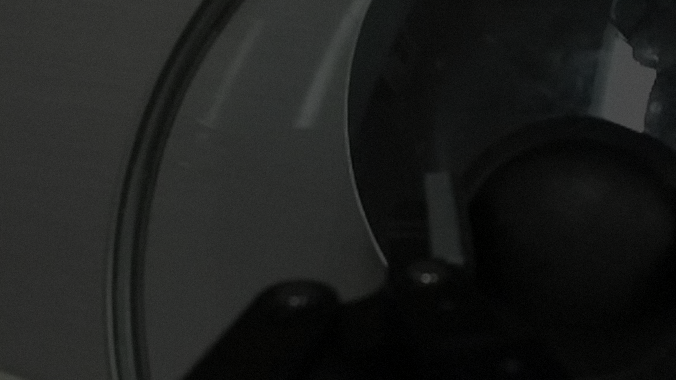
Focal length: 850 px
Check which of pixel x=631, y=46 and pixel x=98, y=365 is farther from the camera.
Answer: Pixel x=98, y=365
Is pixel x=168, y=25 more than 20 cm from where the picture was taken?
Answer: Yes
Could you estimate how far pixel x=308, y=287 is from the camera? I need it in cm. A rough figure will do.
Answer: 12 cm
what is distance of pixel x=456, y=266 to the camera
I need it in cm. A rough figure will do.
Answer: 13 cm
